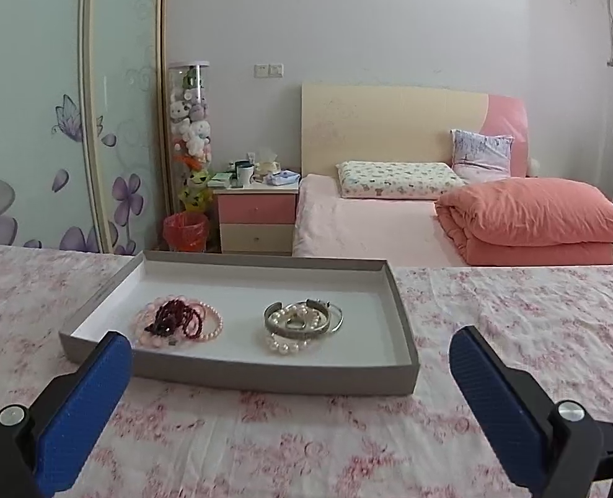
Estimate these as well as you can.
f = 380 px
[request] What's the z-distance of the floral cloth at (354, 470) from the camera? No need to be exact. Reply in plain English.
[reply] The depth of the floral cloth at (354, 470) is 23 cm.
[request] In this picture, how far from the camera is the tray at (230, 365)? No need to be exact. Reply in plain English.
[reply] The distance between the lens and the tray at (230, 365) is 29 cm.
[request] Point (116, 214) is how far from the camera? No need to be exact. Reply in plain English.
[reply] The depth of point (116, 214) is 174 cm.
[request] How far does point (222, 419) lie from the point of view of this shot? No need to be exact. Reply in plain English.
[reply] Point (222, 419) sits 28 cm from the camera.
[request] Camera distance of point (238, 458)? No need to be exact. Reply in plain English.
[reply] The photo places point (238, 458) at a depth of 24 cm.
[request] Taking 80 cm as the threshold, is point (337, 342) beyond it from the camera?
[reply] No
